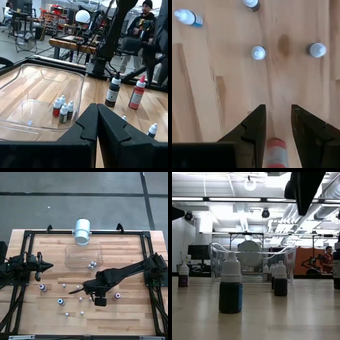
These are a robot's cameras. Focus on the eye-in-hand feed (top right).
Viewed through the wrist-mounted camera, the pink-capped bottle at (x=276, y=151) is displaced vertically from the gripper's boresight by 4.7 inches down.
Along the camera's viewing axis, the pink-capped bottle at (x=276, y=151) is 8.9 inches out.
